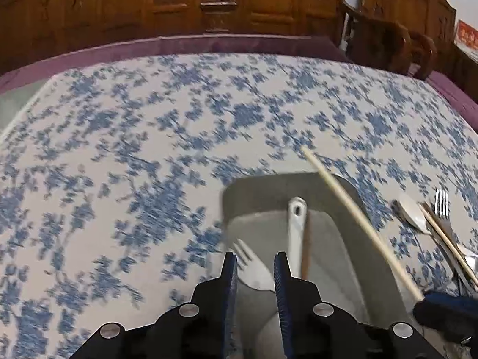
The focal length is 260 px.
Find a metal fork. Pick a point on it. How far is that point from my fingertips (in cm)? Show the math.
Where the fingertips would meet: pixel (255, 263), depth ≈ 13.1 cm
Metal fork: pixel (253, 273), depth ≈ 21.9 cm
Ahead = object depth - fingertip depth = 21.9 - 13.1 = 8.8 cm
Right of the fingertips ≈ -0.3 cm
Down from the fingertips ≈ 3.3 cm
Straight-line distance = √(ahead² + right² + down²) = √(8.8² + (-0.3)² + 3.3²) = 9.4 cm
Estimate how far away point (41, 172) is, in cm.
26.6
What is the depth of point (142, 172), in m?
0.283
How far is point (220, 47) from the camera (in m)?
0.867
